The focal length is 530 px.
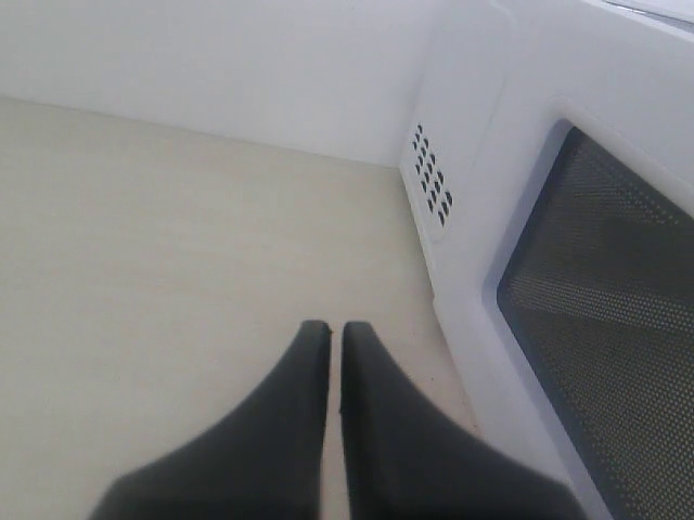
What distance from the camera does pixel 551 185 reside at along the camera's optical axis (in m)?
0.31

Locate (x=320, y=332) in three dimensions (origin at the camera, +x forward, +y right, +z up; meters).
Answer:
(0.109, -0.005, -0.020)

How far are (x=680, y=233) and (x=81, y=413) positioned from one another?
313mm

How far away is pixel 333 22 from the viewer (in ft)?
1.87

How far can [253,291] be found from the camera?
0.42 m

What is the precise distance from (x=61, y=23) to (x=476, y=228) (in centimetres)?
48.9

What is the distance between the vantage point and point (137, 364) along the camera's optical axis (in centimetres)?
34.3

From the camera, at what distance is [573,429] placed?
0.901ft

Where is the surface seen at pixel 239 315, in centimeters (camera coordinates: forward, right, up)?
(39.9, -7.9, -6.0)

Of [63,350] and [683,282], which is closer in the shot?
[683,282]

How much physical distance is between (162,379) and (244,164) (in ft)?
1.06

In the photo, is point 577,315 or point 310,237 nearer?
point 577,315

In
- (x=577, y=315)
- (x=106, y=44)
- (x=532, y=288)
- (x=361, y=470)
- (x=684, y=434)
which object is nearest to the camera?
(x=361, y=470)

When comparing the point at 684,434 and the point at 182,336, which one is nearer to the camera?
the point at 684,434

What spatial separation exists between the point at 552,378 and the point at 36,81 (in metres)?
0.61

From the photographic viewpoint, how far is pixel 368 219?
56.0cm

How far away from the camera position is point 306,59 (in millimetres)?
592

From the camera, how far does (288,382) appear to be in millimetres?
86

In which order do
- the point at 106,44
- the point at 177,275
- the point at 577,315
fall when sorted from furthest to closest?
the point at 106,44 > the point at 177,275 > the point at 577,315

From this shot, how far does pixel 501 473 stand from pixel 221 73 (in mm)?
601

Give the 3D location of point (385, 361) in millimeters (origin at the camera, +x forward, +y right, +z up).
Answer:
(97, 7, -23)

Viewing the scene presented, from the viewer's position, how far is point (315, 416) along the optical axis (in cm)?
7.7

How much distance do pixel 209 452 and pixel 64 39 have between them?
636mm
